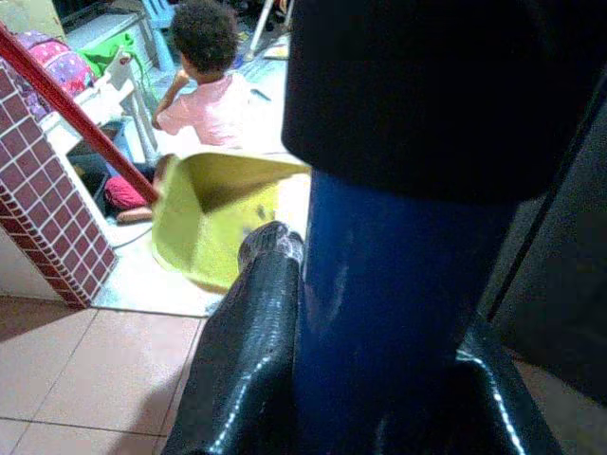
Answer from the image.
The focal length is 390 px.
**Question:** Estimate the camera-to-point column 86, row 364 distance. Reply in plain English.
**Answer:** That's 92.9 cm.

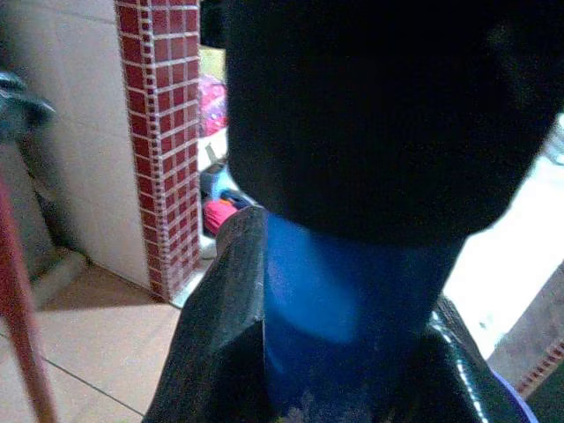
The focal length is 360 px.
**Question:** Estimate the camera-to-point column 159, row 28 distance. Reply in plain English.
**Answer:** That's 70.3 cm.

